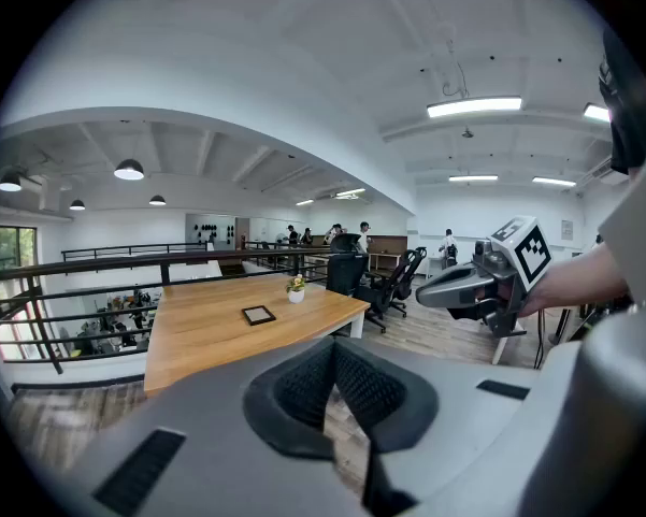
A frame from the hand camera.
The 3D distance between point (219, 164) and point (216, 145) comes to 102 centimetres.
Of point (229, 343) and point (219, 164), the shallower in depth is point (229, 343).
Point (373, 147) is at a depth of 281 centimetres.
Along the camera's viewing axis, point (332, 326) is 67 centimetres out.
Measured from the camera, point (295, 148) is 166 centimetres away.
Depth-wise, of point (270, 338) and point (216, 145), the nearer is point (270, 338).
